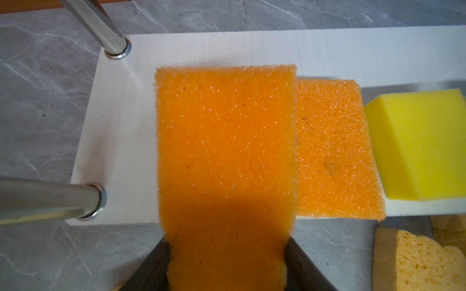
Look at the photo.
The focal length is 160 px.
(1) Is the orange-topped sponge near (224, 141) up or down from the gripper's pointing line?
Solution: up
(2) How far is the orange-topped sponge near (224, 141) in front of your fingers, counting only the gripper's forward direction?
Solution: 0.011m
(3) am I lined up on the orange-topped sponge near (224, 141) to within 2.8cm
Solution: no
